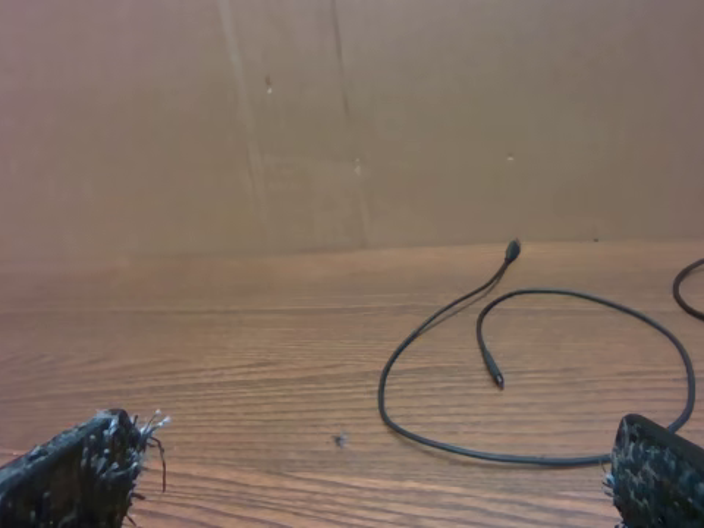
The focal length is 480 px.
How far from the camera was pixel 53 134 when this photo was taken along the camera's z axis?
0.719 metres

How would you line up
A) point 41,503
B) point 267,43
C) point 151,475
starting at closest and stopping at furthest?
point 41,503 → point 151,475 → point 267,43

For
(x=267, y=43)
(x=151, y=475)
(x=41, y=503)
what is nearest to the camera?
(x=41, y=503)

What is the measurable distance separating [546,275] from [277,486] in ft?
1.164

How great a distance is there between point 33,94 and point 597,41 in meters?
0.745

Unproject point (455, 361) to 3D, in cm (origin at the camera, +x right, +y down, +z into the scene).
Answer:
(8.9, 8.4, 40.4)

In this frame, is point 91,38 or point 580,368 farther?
point 91,38

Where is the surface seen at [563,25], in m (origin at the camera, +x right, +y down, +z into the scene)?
(0.227, -0.255, 0.491)

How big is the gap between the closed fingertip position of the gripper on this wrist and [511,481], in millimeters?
238

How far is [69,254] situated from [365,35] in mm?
597

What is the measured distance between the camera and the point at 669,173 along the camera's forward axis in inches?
20.44

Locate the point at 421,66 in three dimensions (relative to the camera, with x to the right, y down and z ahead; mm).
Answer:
(82, -230, 548)

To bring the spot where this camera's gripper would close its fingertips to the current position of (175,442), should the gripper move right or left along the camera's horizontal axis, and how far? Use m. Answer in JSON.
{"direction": "left", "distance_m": 0.141}

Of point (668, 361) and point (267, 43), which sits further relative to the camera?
point (267, 43)

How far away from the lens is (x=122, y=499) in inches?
3.45

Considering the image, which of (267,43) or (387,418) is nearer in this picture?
(387,418)

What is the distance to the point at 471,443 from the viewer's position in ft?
1.052

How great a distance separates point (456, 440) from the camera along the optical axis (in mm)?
326

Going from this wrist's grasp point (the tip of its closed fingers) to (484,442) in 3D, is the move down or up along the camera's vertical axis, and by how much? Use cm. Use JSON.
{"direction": "down", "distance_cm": 8.8}

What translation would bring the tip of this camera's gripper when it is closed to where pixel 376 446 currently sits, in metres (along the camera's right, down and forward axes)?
(0.011, 0.094, 0.239)

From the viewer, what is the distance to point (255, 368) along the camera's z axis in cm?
44.4

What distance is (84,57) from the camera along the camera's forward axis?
2.154 feet

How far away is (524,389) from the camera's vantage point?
35.8 cm

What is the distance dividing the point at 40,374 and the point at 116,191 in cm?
32.5

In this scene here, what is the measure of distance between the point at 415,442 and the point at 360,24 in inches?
18.01

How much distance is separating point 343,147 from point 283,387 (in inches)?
12.92

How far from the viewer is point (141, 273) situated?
70.4 cm
